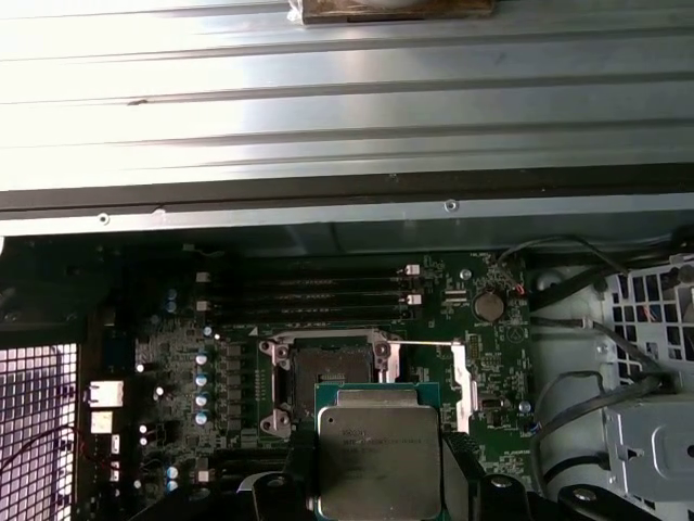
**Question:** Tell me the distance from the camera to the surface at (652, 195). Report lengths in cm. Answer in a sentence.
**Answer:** The surface at (652, 195) is at a depth of 16.4cm.

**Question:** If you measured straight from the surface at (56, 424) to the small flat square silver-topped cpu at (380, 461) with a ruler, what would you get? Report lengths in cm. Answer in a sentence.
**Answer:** The surface at (56, 424) and the small flat square silver-topped cpu at (380, 461) sit about 22.3cm from each other.

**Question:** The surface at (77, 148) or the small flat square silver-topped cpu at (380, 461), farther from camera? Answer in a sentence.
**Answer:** Of the surface at (77, 148) and the small flat square silver-topped cpu at (380, 461), the more remote from the camera is the surface at (77, 148).

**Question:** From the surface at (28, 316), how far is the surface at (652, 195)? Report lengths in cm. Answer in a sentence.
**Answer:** The distance separating the surface at (28, 316) and the surface at (652, 195) is roughly 29.3cm.

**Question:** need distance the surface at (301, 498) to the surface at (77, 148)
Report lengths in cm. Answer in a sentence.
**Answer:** The segment joining the surface at (301, 498) and the surface at (77, 148) has a length of 36.3cm.

